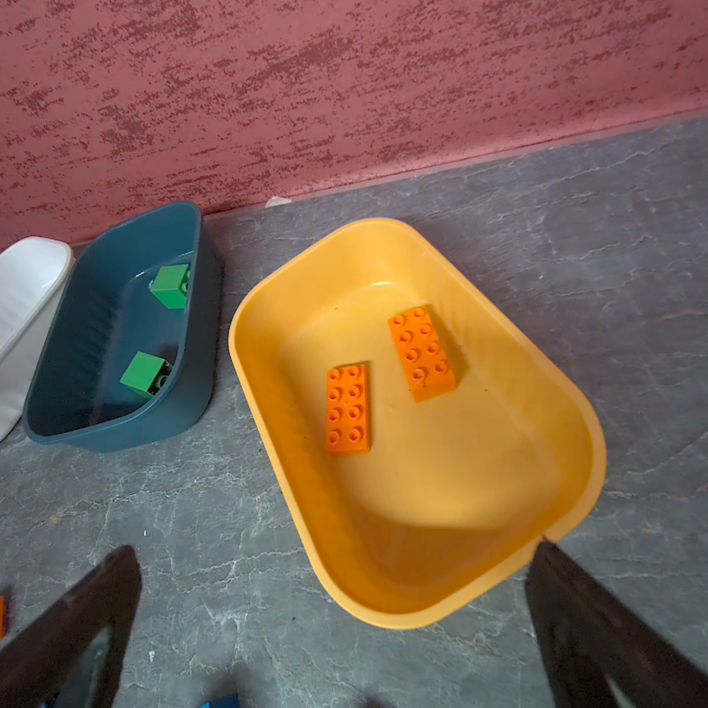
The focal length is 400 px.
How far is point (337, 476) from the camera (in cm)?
28.8
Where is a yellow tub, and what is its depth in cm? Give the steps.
Pixel: (426, 517)
Opposite edges: (297, 256), (509, 575)
Apparent span = sqrt((509 - 297)**2 + (575 - 256)**2) = 383 px
True span ~ 24.6 cm
Depth = focal length * true span / apparent span = 400 * 24.6 / 383 = 25.7 cm
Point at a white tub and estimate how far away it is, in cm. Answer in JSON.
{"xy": [10, 293], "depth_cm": 53.0}
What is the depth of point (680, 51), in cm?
33.2
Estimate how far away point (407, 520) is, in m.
0.26
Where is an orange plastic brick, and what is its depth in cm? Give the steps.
Pixel: (430, 377)
Opposite edges: (406, 311), (437, 395)
Apparent span = sqrt((437 - 406)**2 + (395 - 311)**2) = 90 px
True span ~ 6.6 cm
Depth = focal length * true span / apparent span = 400 * 6.6 / 90 = 29.3 cm
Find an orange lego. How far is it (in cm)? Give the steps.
Pixel: (348, 394)
Opposite edges: (348, 365), (348, 453)
Apparent span = 453 - 365 = 88 px
True span ~ 6.4 cm
Depth = focal length * true span / apparent span = 400 * 6.4 / 88 = 29.1 cm
